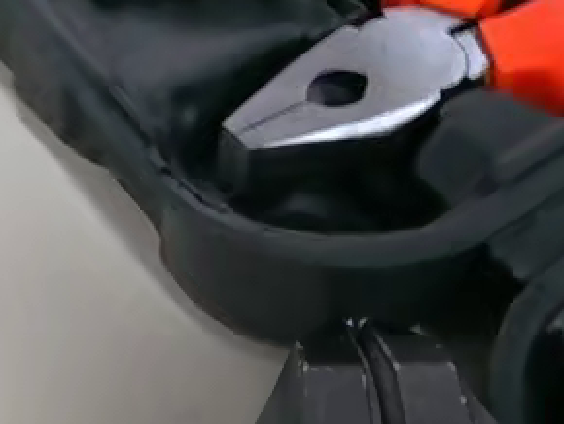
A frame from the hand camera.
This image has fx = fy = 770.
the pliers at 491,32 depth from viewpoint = 12.7 centimeters.
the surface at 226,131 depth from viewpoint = 10.6 centimeters.
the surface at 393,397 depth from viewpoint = 7.4 centimeters.
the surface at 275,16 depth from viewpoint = 13.0 centimeters.
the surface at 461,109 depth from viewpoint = 11.6 centimeters.
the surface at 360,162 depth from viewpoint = 11.2 centimeters.
